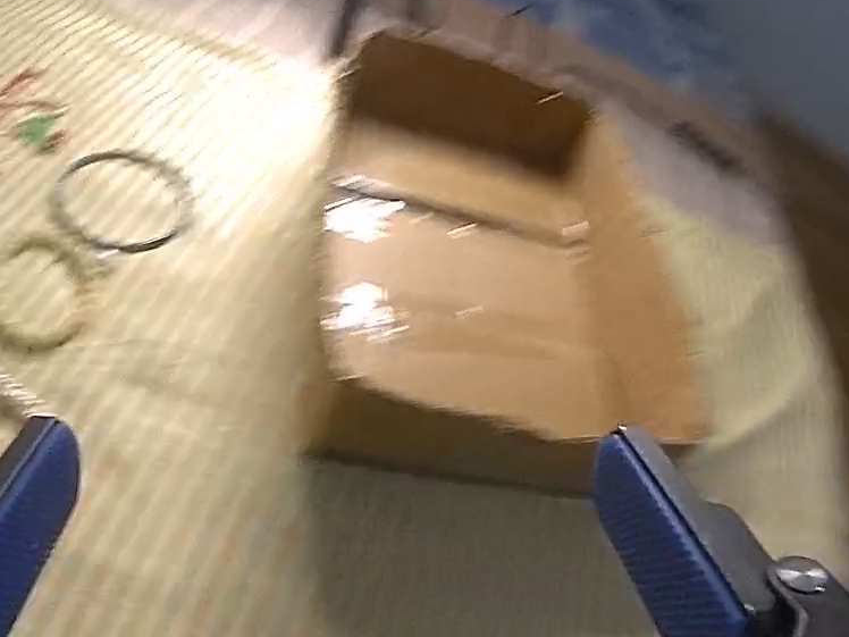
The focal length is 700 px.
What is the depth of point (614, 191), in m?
0.397
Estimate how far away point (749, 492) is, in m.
0.319
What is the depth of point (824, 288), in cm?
115.9
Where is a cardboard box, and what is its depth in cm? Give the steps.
Pixel: (499, 307)
Opposite edges: (322, 243), (671, 285)
Apparent size = √((671 - 322)² + (285 - 243)²) = 352 px
True size ≈ 18.4 cm
Depth = focal length · true size / apparent size = 700 · 18.4 / 352 = 36.6 cm
